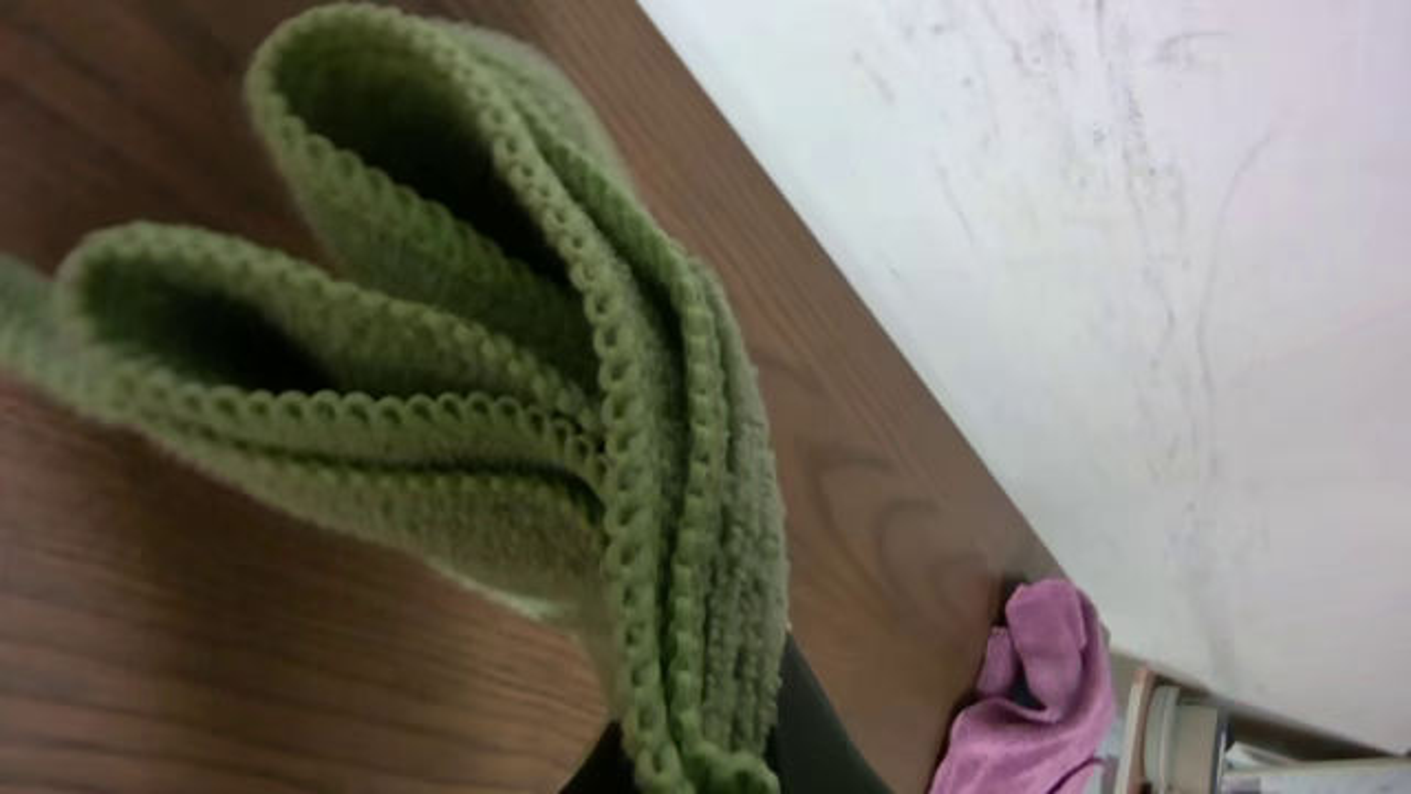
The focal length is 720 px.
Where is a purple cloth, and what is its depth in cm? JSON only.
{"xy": [1026, 742], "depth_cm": 57.8}
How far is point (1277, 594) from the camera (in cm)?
74.9
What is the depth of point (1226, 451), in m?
0.52
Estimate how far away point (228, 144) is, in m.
0.18
